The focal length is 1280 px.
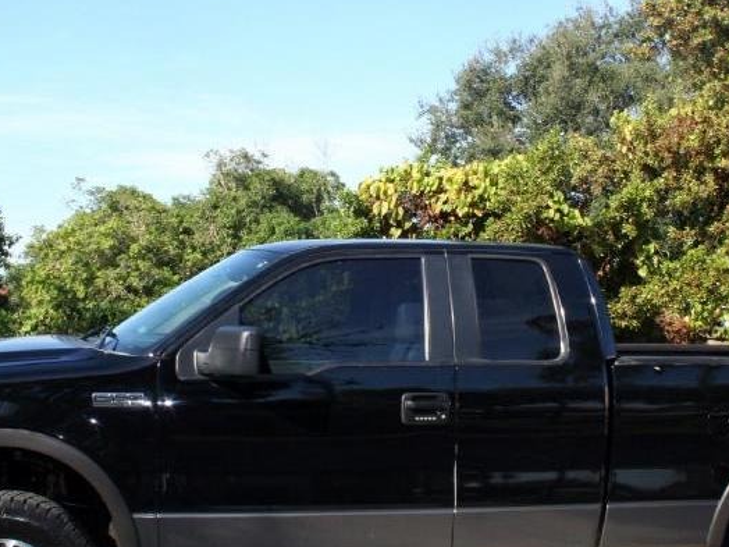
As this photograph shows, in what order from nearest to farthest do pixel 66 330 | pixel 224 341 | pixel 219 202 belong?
1. pixel 224 341
2. pixel 66 330
3. pixel 219 202

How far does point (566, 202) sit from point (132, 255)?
4.17 metres

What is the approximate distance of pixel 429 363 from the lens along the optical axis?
579 cm

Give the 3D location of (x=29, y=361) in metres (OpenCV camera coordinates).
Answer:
(-1.44, 0.38, 5.56)

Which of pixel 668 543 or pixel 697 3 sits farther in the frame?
pixel 697 3

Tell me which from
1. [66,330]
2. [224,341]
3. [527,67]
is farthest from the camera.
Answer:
[527,67]

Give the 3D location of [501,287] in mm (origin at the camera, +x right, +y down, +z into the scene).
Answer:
(652, 66, 6074)

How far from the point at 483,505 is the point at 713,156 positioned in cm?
649

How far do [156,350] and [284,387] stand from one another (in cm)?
59

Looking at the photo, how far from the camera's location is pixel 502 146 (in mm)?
35004

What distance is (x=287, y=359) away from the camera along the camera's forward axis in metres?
5.68

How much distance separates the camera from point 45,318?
10.9 metres

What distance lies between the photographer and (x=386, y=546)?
5648 millimetres

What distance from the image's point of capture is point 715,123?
11.2m

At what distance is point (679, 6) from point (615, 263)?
2951 millimetres

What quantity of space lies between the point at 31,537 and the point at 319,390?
4.40 ft

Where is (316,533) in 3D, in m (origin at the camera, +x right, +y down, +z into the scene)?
(-0.21, 1.13, 5.58)

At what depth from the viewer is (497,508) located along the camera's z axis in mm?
5742

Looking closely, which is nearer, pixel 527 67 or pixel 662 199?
pixel 662 199

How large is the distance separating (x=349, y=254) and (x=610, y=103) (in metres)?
29.3

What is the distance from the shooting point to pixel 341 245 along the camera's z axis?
19.7 ft

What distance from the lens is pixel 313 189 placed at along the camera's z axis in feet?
90.7

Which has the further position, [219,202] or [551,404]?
[219,202]
